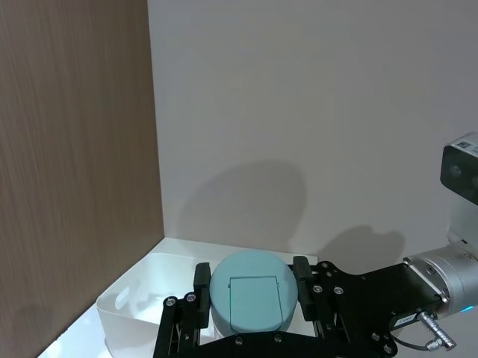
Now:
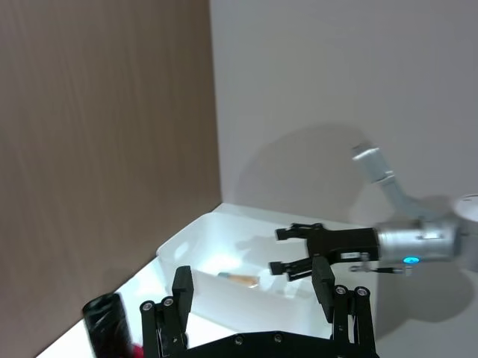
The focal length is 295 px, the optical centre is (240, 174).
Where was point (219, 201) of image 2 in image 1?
[161, 236]
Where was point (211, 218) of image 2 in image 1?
[153, 260]
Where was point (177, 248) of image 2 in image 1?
[118, 295]
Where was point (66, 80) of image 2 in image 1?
out of view
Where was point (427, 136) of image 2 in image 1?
[351, 170]
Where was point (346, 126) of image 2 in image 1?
[282, 161]
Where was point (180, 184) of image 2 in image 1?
[119, 223]
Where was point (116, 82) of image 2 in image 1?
[49, 122]
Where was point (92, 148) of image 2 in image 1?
[19, 195]
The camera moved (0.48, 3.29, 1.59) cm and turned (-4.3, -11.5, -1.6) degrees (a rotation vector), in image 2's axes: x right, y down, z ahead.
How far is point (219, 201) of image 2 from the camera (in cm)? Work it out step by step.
Same point in image 1: (161, 236)
Lens distortion: small
With the camera's turn undone = (161, 236) rotated by (4.3, 11.5, 1.6) degrees = (221, 210)
Parallax in y = 210 - 201 = 9 px, too small to triangulate
Depth ~ 97.8 cm
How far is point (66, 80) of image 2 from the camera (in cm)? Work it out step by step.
Same point in image 1: out of view, so can't triangulate
Depth ~ 47.1 cm
